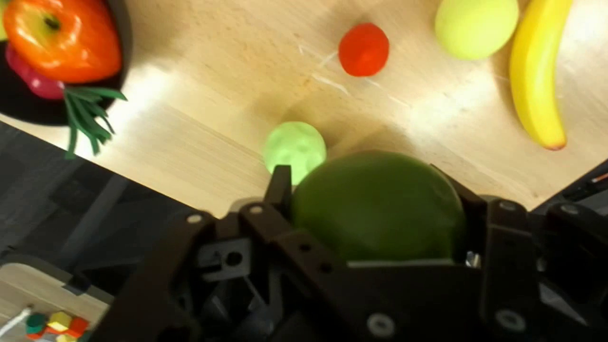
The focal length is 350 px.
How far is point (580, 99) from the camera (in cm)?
34.3
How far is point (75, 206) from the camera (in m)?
1.622
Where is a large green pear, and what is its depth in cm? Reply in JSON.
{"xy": [380, 209], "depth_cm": 11.6}
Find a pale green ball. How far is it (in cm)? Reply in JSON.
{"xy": [294, 148], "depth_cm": 33.4}
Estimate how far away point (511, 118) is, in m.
0.359
